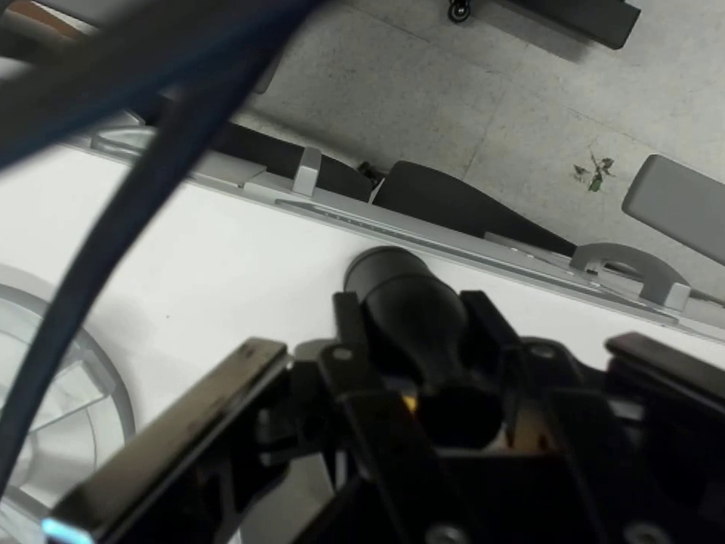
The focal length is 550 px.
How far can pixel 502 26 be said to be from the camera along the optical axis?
105.5 cm

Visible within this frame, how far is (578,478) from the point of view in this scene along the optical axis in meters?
0.082

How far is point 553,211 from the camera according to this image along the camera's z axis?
113.8 cm

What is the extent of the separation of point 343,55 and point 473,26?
0.245m

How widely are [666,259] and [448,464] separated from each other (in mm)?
1244

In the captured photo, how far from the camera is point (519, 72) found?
1.074 m

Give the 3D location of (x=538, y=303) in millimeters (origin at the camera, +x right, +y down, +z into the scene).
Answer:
(69, 12, 225)

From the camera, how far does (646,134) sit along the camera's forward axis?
1.120 meters

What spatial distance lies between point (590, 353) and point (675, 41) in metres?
1.091

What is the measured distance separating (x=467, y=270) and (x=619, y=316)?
0.065m

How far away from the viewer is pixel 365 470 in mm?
88

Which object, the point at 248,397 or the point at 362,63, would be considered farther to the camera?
the point at 362,63

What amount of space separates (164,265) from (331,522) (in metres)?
0.148

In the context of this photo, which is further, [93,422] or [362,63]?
[362,63]

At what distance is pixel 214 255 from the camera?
0.678 ft

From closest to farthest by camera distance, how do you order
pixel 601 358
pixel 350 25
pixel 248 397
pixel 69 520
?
pixel 69 520
pixel 248 397
pixel 601 358
pixel 350 25

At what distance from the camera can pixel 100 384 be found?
19.5 cm

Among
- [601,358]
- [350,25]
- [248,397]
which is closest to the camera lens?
[248,397]

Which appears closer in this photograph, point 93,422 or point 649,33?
point 93,422

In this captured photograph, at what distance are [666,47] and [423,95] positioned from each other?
0.460 metres

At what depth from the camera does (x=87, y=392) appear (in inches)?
7.61

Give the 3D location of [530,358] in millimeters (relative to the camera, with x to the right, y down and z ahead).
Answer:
(37, 19, 127)

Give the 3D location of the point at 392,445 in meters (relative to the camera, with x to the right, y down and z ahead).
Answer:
(0.005, 0.028, 0.090)
